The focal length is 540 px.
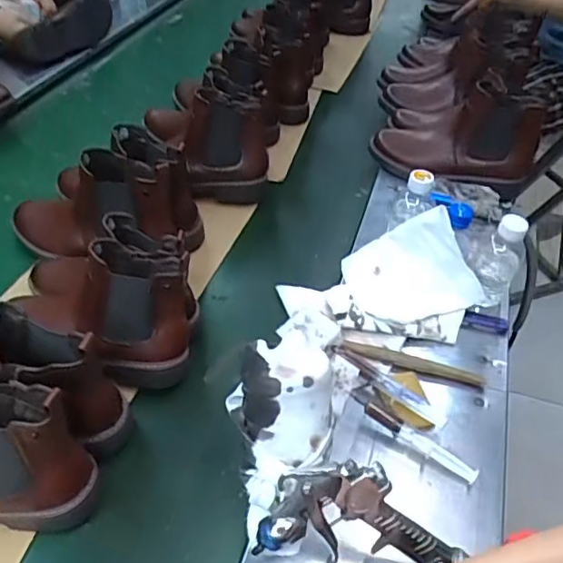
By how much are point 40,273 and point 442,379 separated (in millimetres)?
556

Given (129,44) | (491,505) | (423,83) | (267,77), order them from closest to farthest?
(491,505)
(267,77)
(423,83)
(129,44)

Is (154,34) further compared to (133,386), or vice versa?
(154,34)

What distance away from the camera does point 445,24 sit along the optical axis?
59.07 inches

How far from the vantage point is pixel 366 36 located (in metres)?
1.531

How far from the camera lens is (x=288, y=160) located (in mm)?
1002

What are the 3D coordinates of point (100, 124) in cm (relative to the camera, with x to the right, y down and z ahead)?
(-39.3, -34.0, 117.9)

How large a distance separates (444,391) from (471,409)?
0.036 meters

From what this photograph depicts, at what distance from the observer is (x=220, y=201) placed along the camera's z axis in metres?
0.925

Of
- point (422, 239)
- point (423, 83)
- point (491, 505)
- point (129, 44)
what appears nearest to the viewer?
point (491, 505)

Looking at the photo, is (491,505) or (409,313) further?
(409,313)

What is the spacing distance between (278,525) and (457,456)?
20.9cm

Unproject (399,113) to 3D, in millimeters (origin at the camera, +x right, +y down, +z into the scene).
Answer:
(229, -328, 1060)

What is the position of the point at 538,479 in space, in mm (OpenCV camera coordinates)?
(815, 630, 1726)

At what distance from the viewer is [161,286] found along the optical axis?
602mm

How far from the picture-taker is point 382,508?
470mm

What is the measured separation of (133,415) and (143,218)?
25.8cm

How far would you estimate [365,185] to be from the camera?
98.6 centimetres

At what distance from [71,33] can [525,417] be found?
5.303 feet

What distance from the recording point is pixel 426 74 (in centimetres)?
114.6

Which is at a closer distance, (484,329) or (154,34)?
(484,329)

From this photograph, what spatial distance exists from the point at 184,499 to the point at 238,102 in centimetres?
61.2

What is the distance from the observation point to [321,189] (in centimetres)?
100.6
